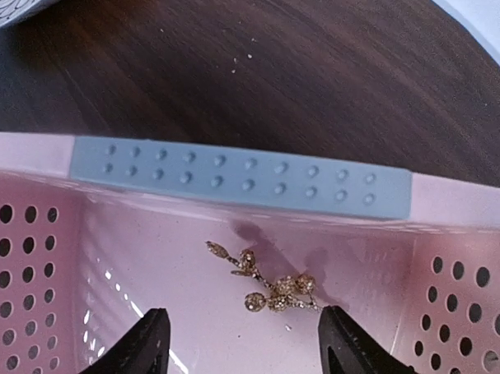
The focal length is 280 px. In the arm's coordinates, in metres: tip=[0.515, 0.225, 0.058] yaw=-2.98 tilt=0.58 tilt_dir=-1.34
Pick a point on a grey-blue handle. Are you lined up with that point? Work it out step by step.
Grey-blue handle: at (236, 178)
Going straight down, the gripper lands at: (248, 297)
Gap right in the image: about 0.000 m
Gap up in the image: about 0.047 m
Image right, in the arm's axes = (cos(yaw), sin(yaw)) = (cos(-2.98), sin(-2.98)) = (-0.987, -0.161)
Image up, in the arm's axes = (-sin(yaw), cos(yaw)) = (0.161, -0.987)
Move = gap right * image right + gap up * image up = 0.000 * (-0.987, -0.161) + 0.047 * (0.161, -0.987) = (0.008, -0.046) m
Target = tip + move = (0.515, 0.225) + (0.008, -0.046) = (0.523, 0.179) m
Distance to move = sqrt(0.008^2 + (-0.046)^2) = 0.047 m
Lined up (within 0.02 m)? 0.047 >= 0.02, so no
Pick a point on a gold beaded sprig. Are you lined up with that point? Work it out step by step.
Gold beaded sprig: at (274, 287)
Going straight down, the gripper lands at: (248, 297)
Gap right in the image: about 0.013 m
Gap up in the image: about 0.005 m
Image right, in the arm's axes = (cos(yaw), sin(yaw)) = (cos(-2.98), sin(-2.98)) = (-0.987, -0.161)
Image up, in the arm's axes = (-sin(yaw), cos(yaw)) = (0.161, -0.987)
Move = gap right * image right + gap up * image up = 0.013 * (-0.987, -0.161) + 0.005 * (0.161, -0.987) = (-0.012, -0.007) m
Target = tip + move = (0.515, 0.225) + (-0.012, -0.007) = (0.503, 0.218) m
Distance to move = sqrt((-0.012)^2 + (-0.007)^2) = 0.014 m
Lined up (within 0.02 m)? 0.014 < 0.02, so yes
